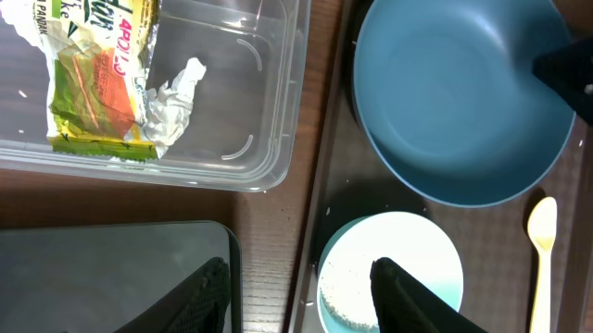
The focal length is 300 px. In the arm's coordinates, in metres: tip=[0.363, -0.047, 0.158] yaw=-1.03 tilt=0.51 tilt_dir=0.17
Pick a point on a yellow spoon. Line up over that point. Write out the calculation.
Yellow spoon: pixel (542, 217)
Spot straight below the gripper: (258, 209)
Gap right in the image ≈ 0.280 m
Gap up in the image ≈ -0.010 m
Image right, in the arm's axes = (cos(yaw), sin(yaw)) = (cos(-1.03), sin(-1.03)) = (0.515, -0.857)
Image up, in the arm's axes = (-sin(yaw), cos(yaw)) = (0.857, 0.515)
Move = gap right × image right + gap up × image up = 0.280 × (0.515, -0.857) + (-0.010) × (0.857, 0.515) = (0.136, -0.245) m
Target = tip + move = (0.363, -0.047) + (0.136, -0.245) = (0.499, -0.292) m
Length of the move = √(0.136² + (-0.245)²) = 0.280 m
Already lined up (within 0.02 m)? 0.280 ≥ 0.02, so no
